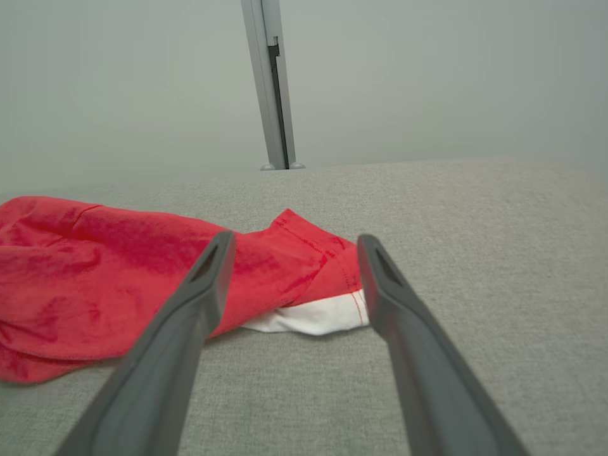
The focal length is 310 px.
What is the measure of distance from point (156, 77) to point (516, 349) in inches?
29.13

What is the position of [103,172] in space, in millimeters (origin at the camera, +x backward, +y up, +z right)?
(-772, 141, -510)

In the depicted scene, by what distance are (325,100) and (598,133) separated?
0.578m

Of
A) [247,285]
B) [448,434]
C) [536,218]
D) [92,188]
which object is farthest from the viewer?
[92,188]

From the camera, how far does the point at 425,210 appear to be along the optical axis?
0.304 meters

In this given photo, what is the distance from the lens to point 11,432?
0.168 metres

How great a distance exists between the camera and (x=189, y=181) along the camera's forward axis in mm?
424

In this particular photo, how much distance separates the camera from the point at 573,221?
10.83 inches

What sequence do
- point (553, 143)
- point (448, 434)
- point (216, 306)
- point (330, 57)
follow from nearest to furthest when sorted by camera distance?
point (448, 434), point (216, 306), point (330, 57), point (553, 143)

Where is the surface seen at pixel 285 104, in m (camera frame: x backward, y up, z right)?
(-0.656, 0.262, -0.039)

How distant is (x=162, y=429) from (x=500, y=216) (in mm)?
316

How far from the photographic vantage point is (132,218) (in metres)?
0.242

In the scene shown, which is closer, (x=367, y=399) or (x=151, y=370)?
(x=151, y=370)

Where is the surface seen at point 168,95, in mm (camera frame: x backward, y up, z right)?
(-656, 286, -291)

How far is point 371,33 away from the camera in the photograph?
1.867 feet

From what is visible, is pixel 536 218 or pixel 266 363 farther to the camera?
pixel 536 218

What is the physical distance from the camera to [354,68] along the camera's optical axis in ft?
1.986

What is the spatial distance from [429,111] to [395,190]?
386mm

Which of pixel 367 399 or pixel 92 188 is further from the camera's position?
pixel 92 188

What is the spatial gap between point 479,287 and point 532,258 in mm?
59

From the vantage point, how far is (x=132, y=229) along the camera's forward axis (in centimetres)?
24.2

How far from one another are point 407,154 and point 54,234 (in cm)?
64.4

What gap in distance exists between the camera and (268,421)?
0.164 meters
